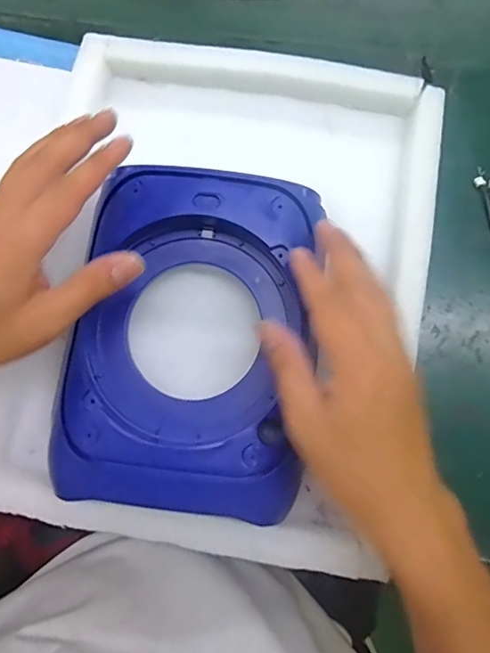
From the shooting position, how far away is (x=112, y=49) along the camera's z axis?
1.211 feet

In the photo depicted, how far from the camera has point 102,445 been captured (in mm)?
317

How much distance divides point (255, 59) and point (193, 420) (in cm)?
27.9

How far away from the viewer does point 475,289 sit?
0.391 m

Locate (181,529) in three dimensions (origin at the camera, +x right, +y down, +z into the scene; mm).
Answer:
(-41, 127, 340)

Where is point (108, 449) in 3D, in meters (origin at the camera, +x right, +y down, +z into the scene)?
(-0.083, 0.072, 0.317)

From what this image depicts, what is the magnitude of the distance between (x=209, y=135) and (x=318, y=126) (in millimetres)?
92

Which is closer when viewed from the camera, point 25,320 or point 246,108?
point 25,320

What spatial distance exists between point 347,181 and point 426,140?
68 mm

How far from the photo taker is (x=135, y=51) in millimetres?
371

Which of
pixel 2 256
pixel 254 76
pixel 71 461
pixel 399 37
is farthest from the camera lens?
pixel 399 37

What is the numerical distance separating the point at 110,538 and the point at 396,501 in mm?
297

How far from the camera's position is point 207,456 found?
1.032ft

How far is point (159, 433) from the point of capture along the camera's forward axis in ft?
1.101

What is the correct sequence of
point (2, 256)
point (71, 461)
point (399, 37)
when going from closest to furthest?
point (2, 256) < point (71, 461) < point (399, 37)

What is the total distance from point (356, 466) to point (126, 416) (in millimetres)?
150

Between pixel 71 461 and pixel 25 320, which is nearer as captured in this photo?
pixel 25 320

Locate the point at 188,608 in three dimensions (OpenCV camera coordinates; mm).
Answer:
(-40, 199, 391)

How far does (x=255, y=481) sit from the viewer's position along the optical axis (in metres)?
0.316

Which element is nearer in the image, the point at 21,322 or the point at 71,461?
the point at 21,322

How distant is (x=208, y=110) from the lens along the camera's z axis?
0.393 metres

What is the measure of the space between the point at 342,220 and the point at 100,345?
20.8cm

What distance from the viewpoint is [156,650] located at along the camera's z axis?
14.71 inches
